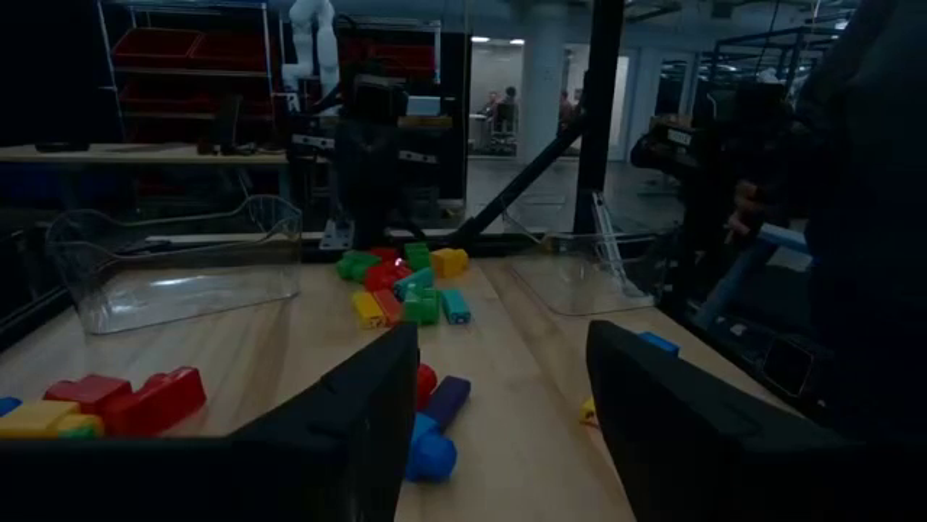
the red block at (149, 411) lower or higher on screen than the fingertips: lower
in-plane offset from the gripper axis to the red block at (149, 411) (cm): left by 25 / down by 17
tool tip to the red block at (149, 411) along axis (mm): 192
